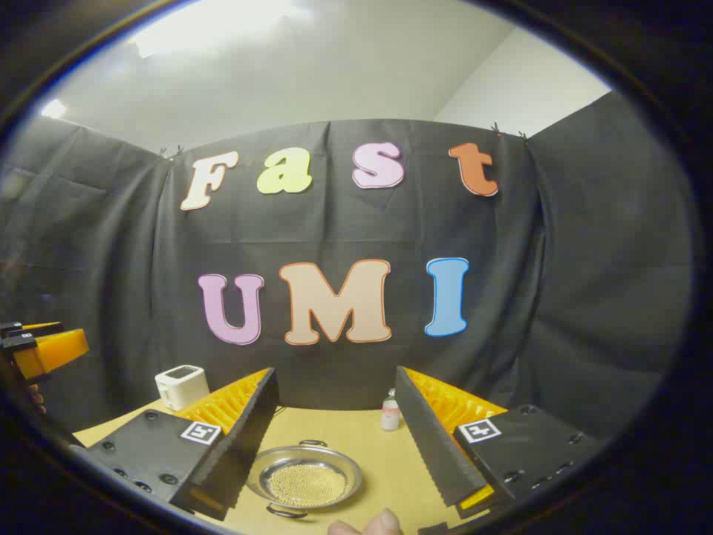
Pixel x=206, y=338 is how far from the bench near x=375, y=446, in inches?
29.3 in
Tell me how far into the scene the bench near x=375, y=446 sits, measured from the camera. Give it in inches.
20.7 in
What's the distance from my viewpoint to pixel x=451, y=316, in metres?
0.800 m
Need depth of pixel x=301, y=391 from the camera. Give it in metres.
0.770 m
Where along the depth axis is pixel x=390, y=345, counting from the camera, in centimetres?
78.9 cm
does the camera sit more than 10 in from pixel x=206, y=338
Yep
